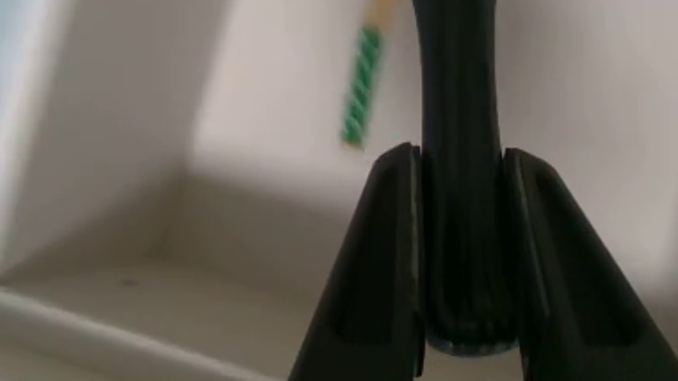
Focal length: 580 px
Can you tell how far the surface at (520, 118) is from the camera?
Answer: 32.8 cm
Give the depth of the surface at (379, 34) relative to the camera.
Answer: 34.6 cm
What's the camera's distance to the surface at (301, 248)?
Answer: 35.8 cm
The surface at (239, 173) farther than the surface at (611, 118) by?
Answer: 5.0 cm
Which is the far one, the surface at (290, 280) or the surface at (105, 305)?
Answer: the surface at (290, 280)
